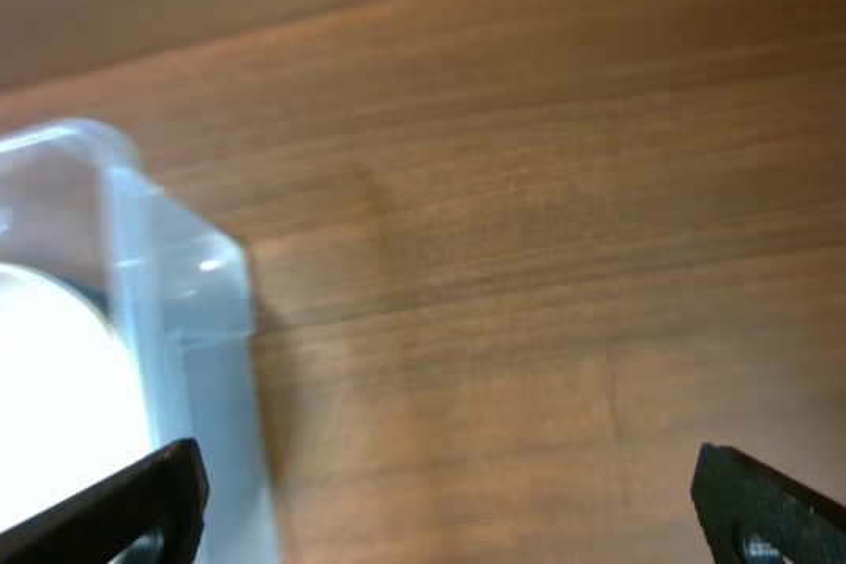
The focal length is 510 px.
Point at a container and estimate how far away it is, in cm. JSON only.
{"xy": [68, 215], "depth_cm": 27.0}
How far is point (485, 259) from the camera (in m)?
0.332
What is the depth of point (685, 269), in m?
0.320
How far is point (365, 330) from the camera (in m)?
0.330
